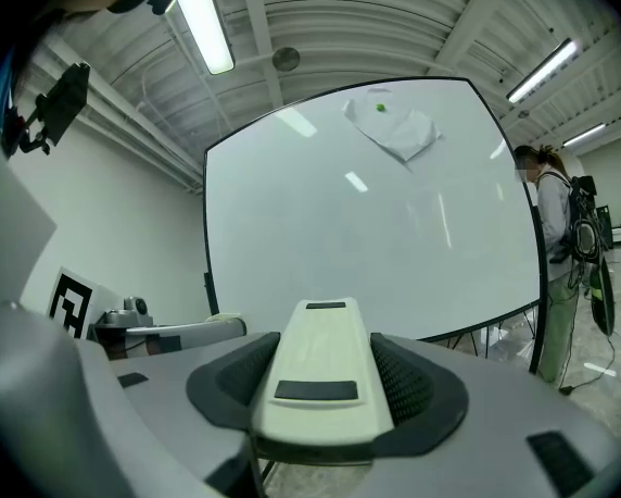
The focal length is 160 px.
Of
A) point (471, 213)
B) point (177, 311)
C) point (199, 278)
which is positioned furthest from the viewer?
point (199, 278)

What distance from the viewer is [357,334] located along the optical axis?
0.087 meters

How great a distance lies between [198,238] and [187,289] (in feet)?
2.722

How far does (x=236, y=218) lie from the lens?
58.3 cm

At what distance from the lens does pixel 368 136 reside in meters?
0.439

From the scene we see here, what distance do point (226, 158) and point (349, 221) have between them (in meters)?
0.588

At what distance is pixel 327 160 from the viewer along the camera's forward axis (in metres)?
0.480

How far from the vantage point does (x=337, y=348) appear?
79 mm

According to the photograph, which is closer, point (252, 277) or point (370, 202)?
point (370, 202)

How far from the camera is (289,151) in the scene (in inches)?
20.64

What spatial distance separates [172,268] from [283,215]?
2198mm

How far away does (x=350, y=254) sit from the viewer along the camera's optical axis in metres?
0.447

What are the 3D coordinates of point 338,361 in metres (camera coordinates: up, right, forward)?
(-0.055, 0.013, 0.070)

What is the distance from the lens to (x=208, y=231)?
0.629 m

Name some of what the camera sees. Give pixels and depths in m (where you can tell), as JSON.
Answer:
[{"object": "person", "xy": [557, 278]}, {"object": "eraser", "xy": [321, 375], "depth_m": 0.062}, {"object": "whiteboard", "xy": [378, 235], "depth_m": 0.425}]

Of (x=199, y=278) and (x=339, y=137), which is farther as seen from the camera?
(x=199, y=278)

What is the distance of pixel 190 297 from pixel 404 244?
8.730ft

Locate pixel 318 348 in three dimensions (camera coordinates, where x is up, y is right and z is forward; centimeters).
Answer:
(-5.4, 0.4, 8.1)
